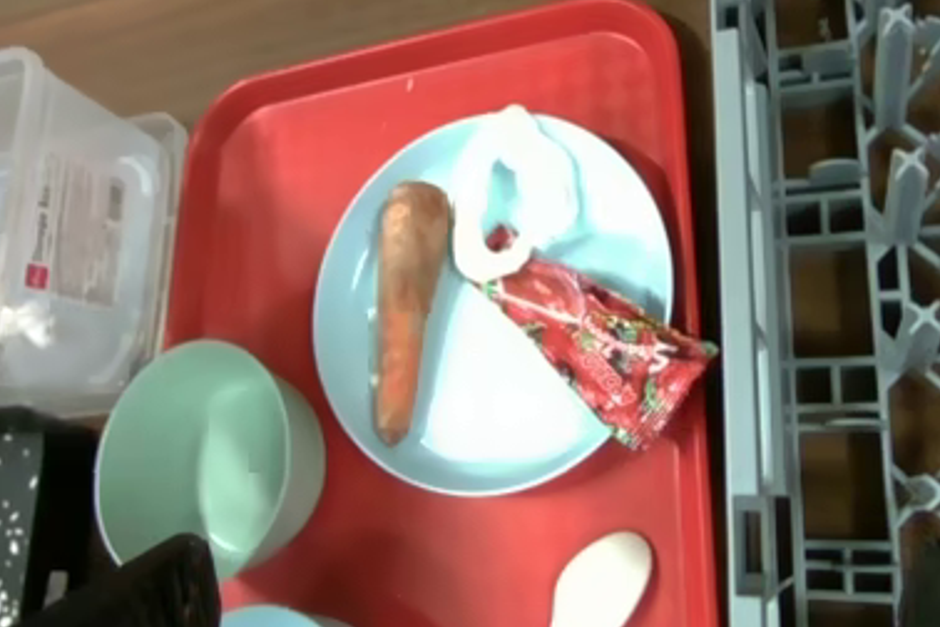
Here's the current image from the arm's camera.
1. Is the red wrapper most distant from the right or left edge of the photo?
left
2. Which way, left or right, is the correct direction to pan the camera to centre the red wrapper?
right
